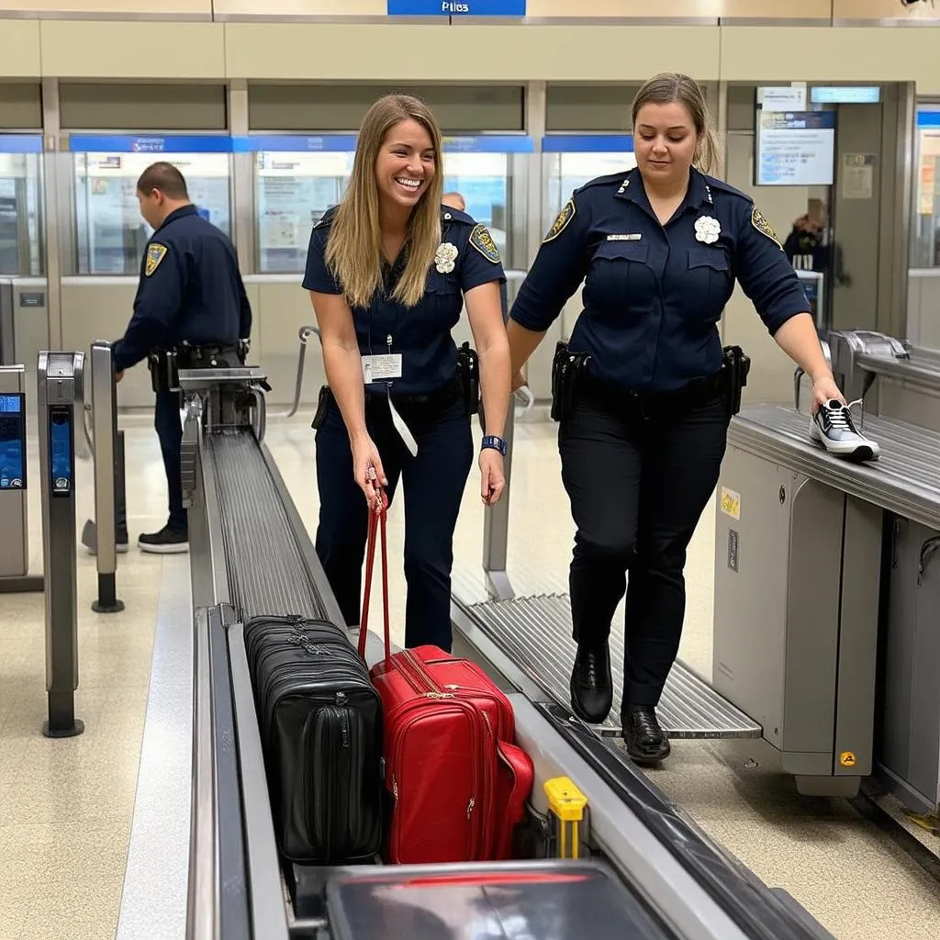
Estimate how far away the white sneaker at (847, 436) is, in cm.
327.5
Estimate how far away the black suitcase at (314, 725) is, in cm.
223.8
